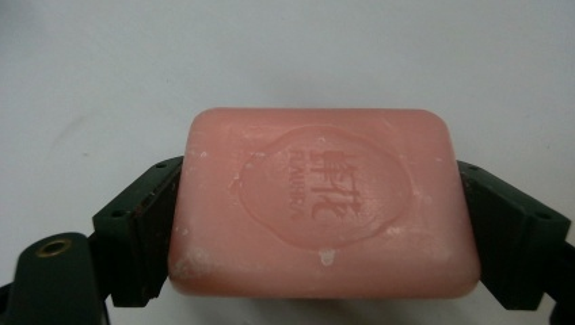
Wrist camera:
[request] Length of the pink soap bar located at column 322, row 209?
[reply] Approximately 7 cm
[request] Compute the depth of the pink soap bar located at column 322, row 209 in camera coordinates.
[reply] Approximately 7 cm
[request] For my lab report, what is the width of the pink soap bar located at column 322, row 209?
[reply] Approximately 5 cm
